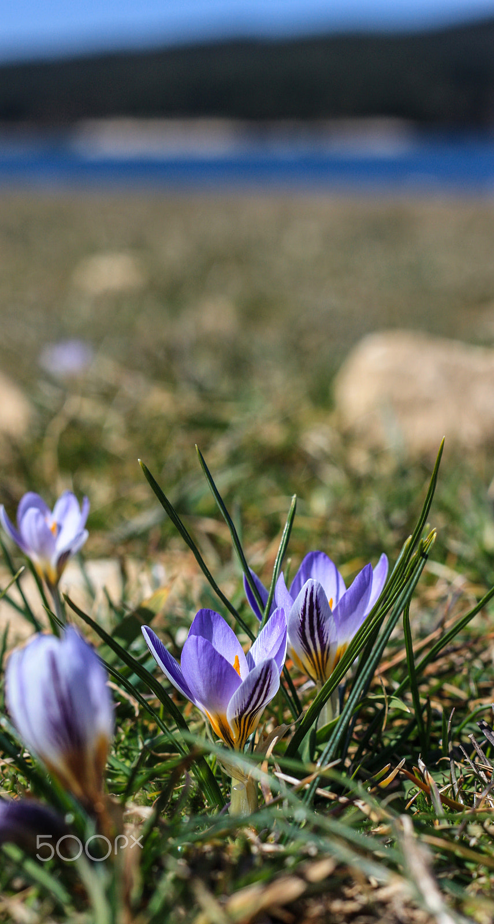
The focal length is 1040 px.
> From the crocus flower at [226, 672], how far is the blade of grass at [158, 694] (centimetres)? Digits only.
3
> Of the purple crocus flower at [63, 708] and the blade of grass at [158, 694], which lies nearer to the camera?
purple crocus flower
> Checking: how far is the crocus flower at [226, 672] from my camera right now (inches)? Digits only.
11
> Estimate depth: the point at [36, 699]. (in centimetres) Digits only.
23
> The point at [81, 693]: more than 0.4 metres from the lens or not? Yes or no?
no
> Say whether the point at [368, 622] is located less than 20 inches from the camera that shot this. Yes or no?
yes
